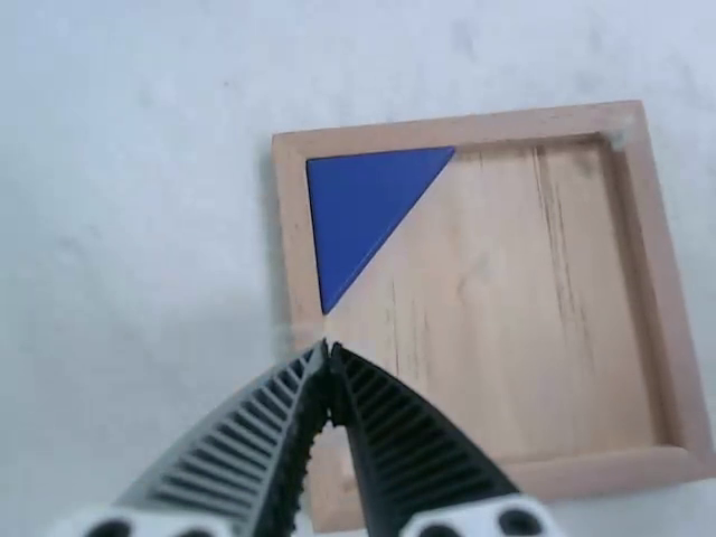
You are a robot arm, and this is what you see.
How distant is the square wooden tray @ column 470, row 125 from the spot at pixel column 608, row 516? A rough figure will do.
5 inches
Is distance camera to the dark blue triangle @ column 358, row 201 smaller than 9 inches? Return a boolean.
true
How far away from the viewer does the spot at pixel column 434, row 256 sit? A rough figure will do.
6 inches
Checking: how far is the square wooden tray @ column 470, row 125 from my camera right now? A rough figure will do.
6 inches
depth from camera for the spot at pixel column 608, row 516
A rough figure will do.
6 inches
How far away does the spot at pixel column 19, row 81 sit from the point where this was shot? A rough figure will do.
6 inches
